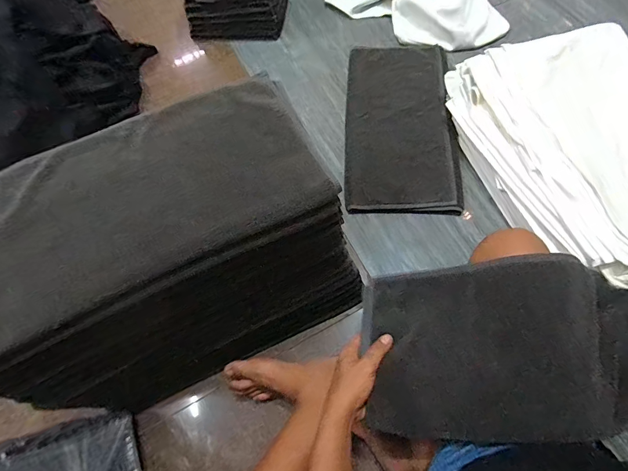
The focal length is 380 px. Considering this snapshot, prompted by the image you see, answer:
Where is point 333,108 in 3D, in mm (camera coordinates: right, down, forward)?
(55, -325, 962)

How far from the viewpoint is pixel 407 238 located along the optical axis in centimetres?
78.5

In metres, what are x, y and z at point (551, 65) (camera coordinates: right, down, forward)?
(0.540, -0.384, 0.798)

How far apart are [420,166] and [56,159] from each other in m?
0.667

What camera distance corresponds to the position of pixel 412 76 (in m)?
0.955

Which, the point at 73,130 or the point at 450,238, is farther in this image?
the point at 73,130

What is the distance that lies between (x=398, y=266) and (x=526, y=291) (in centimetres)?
26.7

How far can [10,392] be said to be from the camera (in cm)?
54.8

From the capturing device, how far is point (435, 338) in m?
0.551

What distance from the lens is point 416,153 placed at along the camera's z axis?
86.3 centimetres

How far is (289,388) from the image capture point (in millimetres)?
624

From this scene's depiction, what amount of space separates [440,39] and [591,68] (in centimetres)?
38.3

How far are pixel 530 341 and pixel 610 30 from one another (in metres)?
0.830

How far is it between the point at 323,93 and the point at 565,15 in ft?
2.590

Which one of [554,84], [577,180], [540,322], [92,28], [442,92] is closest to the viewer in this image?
[540,322]

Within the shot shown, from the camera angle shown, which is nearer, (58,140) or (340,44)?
(58,140)

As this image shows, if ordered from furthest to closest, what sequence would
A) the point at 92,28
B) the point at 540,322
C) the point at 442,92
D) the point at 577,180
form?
the point at 92,28 → the point at 442,92 → the point at 577,180 → the point at 540,322

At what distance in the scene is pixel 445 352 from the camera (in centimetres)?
54.2

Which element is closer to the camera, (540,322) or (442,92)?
(540,322)

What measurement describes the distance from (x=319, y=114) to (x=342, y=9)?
41.3 cm

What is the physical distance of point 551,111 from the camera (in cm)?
77.1

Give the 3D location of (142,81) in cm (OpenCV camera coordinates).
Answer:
(-46.8, -42.8, 110.0)

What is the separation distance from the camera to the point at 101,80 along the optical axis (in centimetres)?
100.9
